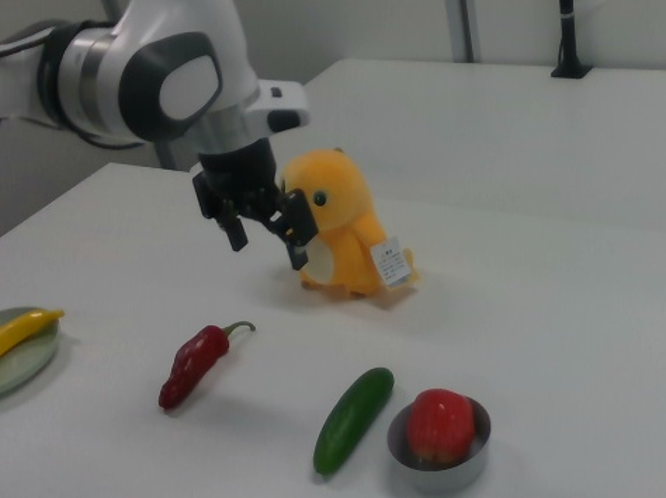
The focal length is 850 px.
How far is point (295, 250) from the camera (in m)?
0.957
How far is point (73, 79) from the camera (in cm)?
74.4
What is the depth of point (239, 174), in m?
0.889
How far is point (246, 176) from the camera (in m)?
0.893
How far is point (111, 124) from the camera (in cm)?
74.9
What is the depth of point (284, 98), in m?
0.874
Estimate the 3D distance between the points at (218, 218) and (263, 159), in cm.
12.6
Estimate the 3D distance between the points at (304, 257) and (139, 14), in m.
0.327
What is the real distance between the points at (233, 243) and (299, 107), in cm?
22.1
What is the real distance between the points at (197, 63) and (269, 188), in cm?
18.9
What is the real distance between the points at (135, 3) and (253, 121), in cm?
15.7
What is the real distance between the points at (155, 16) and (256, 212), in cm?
24.8
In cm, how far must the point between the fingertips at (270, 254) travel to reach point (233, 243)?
4.7
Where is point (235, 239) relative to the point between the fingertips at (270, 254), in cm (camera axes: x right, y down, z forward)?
-4.3, -1.8, 0.7
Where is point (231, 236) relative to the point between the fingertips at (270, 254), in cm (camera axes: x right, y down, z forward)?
-4.6, -2.1, -0.1
